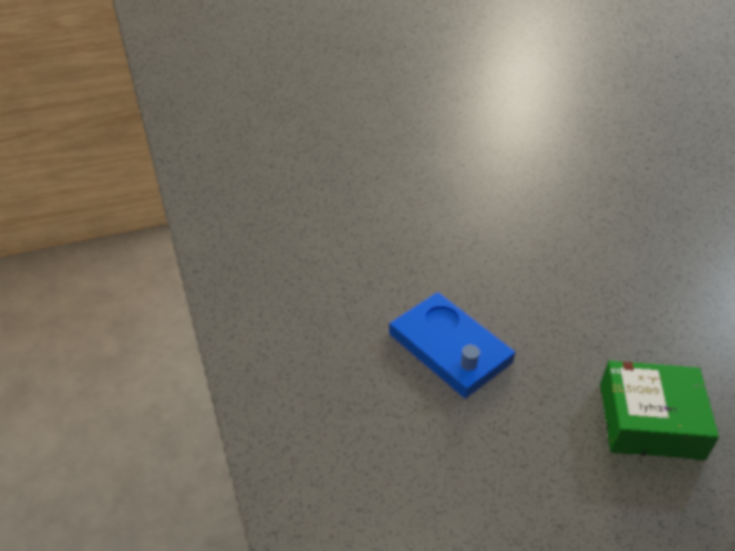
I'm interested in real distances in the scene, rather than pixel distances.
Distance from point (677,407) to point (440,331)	19.5 centimetres
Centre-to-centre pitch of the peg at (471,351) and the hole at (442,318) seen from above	5.4 centimetres
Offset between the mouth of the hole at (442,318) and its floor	0.4 centimetres
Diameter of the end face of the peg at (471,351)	1.4 centimetres
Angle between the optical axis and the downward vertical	46°
